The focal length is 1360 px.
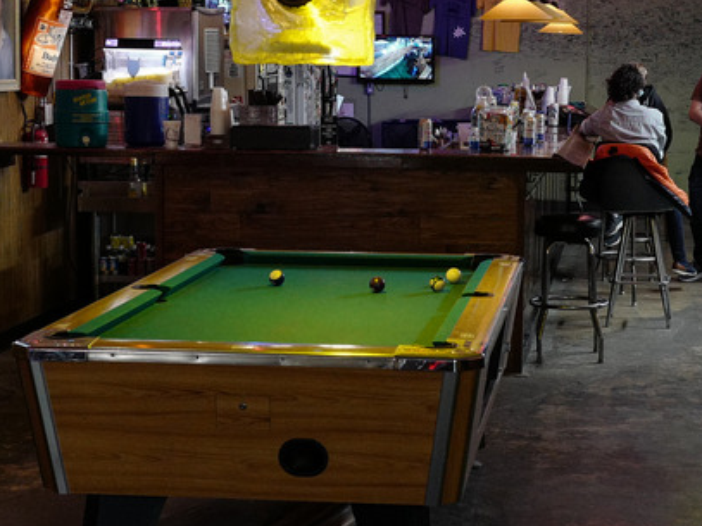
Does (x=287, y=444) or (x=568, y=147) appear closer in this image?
(x=287, y=444)

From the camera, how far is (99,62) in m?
9.39

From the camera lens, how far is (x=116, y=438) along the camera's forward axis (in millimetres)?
3636

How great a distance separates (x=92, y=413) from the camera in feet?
11.9

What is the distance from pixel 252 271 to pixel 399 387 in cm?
175

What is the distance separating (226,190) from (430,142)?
41.7 inches

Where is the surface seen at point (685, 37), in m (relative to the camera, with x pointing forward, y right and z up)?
(14.11, 3.53, 2.38)

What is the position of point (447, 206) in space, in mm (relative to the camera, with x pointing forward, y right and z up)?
(6685, 475, 280)

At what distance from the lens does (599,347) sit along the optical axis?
7293mm

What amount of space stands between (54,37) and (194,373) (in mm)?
5313

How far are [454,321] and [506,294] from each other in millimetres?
525

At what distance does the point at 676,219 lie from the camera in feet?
32.3

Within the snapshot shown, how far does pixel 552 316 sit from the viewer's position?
8765mm

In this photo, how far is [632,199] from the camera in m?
7.68

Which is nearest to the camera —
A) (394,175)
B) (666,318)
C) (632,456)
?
(632,456)

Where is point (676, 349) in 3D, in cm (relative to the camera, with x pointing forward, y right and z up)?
(758, 183, -49)

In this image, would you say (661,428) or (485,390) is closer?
(485,390)

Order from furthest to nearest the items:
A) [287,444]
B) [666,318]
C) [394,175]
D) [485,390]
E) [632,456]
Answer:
[666,318], [394,175], [632,456], [485,390], [287,444]

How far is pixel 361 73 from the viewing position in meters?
15.2

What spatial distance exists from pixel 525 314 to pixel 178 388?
383 cm

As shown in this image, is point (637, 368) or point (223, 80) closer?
point (637, 368)

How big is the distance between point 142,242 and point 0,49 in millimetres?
1599

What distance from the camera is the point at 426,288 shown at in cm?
468
